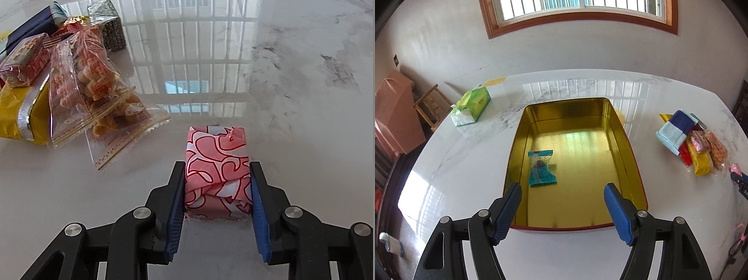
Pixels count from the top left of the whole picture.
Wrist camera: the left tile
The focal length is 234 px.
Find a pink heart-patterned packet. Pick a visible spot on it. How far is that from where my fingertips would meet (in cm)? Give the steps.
Where the fingertips would meet: pixel (219, 172), depth ≈ 12.9 cm
Pink heart-patterned packet: pixel (217, 168), depth ≈ 10.7 cm
Forward = object depth − fingertip depth = 10.7 − 12.9 = -2.2 cm
Right of the fingertips ≈ -0.1 cm
Down from the fingertips ≈ -0.9 cm
Distance = √(forward² + right² + down²) = √((-2.2)² + (-0.1)² + (-0.9)²) = 2.4 cm
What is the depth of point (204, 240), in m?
0.107
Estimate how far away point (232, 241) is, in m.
0.107
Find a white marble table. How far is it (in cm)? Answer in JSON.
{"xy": [332, 117], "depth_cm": 16.0}
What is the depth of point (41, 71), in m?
0.146
